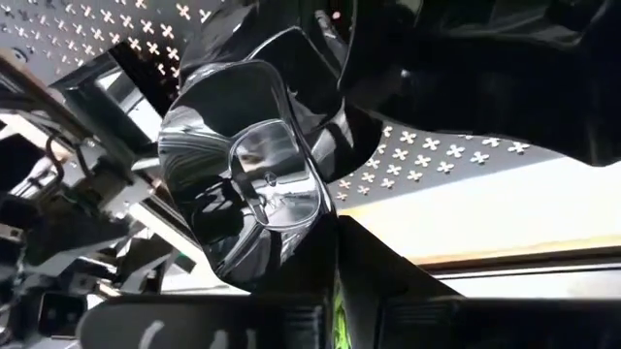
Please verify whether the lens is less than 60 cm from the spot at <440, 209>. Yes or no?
Yes.
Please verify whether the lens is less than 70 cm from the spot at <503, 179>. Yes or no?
Yes.
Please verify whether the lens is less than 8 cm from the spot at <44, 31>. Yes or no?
No.
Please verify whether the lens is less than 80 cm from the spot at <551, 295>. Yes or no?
Yes.
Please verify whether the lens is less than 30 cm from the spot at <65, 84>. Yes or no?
Yes.
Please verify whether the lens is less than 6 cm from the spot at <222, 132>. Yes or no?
No.
